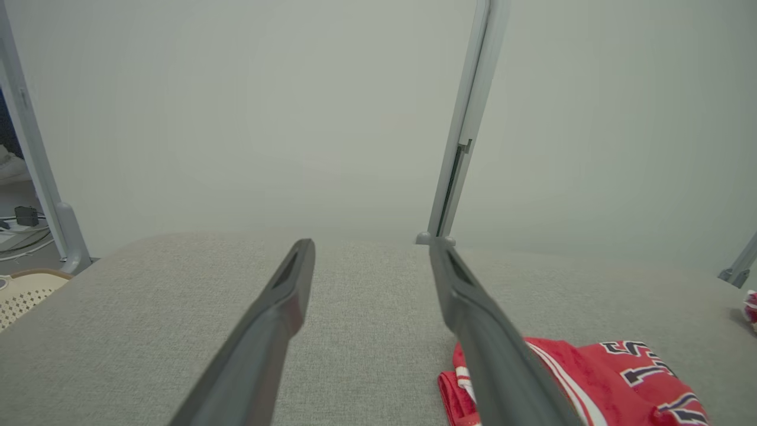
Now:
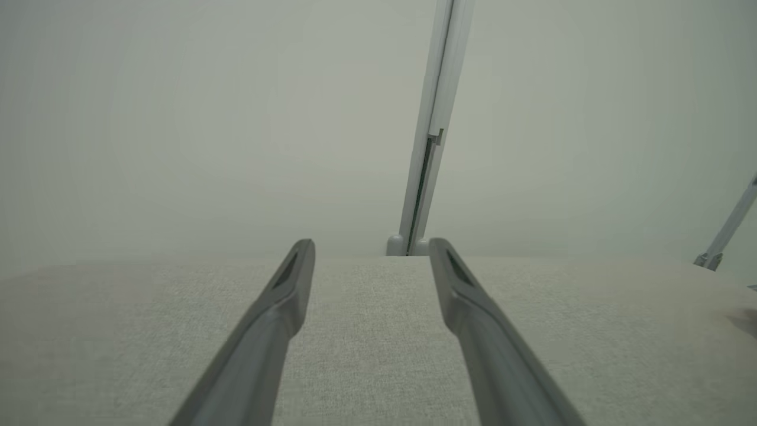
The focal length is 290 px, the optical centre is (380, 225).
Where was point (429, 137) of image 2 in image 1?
[459, 146]
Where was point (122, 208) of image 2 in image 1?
[199, 195]
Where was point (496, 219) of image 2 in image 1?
[518, 222]
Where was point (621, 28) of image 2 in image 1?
[642, 51]
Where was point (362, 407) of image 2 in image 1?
[400, 331]
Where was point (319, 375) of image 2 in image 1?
[370, 311]
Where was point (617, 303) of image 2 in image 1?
[610, 291]
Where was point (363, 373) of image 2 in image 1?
[400, 313]
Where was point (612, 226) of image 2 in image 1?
[632, 235]
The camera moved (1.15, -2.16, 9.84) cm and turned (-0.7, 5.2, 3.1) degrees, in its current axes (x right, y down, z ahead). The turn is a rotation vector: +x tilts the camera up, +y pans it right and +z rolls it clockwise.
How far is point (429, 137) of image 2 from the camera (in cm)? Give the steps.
In image 1: (459, 146)
Lens distortion: small
Without the rotation = (459, 146) rotated by (0.7, -5.2, -3.1) degrees = (427, 140)
Disparity in y = 140 - 137 = 3 px, too small to triangulate
Estimated depth ≈ 64.3 cm
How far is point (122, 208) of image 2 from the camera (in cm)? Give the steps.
In image 1: (199, 195)
Lens distortion: too large to triangulate
Estimated depth ≈ 59.6 cm
